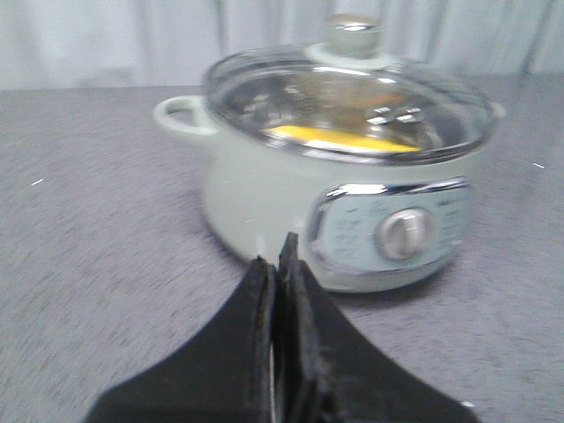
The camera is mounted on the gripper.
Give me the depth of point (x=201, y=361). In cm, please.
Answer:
about 6.4 centimeters
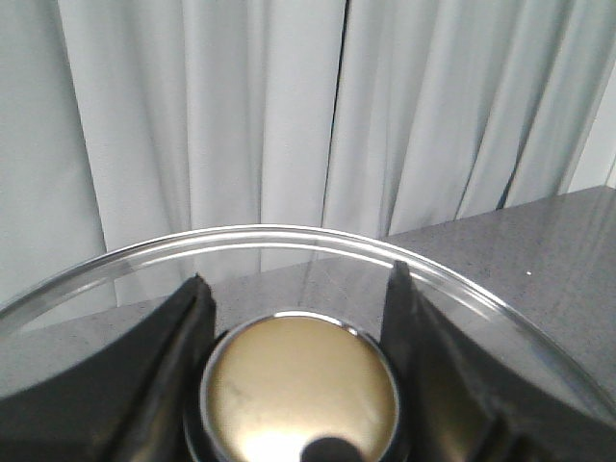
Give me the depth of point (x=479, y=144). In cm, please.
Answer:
about 74.0 centimeters
